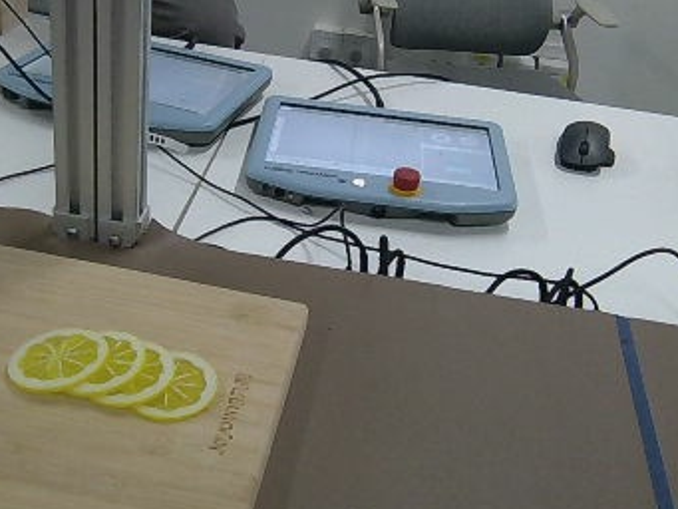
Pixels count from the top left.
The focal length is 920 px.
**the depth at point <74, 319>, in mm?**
593 millimeters

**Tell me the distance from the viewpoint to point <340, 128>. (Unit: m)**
1.103 meters

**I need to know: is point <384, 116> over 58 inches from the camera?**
no

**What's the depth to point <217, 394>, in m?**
0.552 meters

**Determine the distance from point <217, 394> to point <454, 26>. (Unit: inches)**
72.0 inches

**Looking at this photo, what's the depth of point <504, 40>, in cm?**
227.2 centimeters

